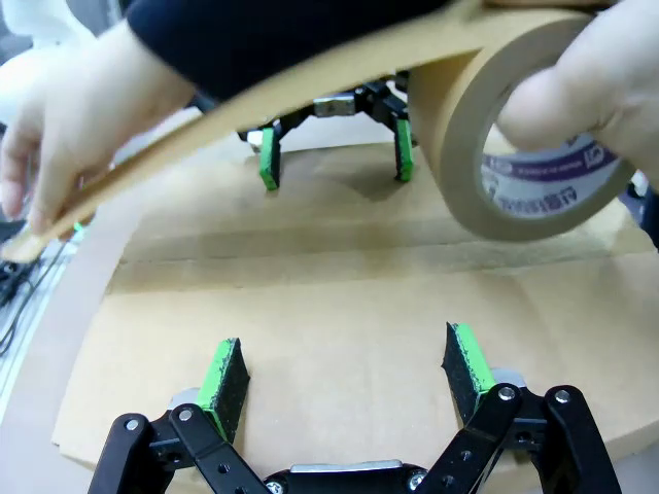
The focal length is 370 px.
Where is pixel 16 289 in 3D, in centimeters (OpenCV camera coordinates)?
(-61.4, 6.9, 55.0)

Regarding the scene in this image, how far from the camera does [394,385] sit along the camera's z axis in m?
0.141

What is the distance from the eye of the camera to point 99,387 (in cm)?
14.9

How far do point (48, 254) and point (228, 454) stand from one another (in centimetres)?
72.6

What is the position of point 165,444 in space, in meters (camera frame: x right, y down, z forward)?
(-0.046, 0.053, 0.089)

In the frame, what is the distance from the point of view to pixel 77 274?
1.220 feet

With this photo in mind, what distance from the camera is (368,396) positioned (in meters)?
0.139

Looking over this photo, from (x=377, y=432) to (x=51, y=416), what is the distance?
29.4cm

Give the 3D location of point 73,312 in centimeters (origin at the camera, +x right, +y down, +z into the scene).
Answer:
(-27.1, 6.1, 32.9)

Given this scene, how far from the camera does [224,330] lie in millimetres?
169

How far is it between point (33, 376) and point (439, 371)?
1.204 ft

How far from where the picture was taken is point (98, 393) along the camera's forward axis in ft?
0.479

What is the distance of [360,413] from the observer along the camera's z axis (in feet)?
0.441

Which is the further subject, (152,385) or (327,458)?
(152,385)

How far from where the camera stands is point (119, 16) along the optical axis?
363.9cm

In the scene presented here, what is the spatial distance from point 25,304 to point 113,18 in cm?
480.1

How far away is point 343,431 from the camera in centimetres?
13.0
